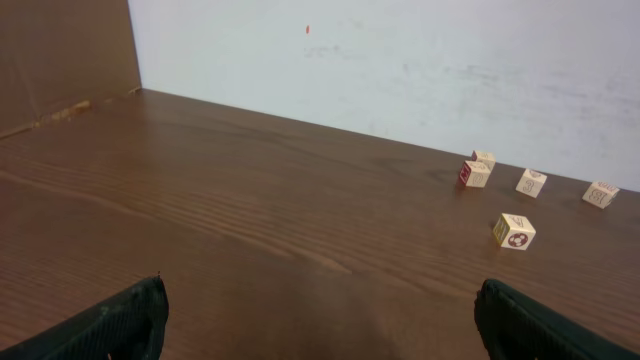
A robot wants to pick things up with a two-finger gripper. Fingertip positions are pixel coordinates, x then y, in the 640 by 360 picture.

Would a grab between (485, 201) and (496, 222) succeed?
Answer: No

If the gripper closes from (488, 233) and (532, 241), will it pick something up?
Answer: Yes

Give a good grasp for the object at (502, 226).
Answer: [[496, 220], [524, 256]]

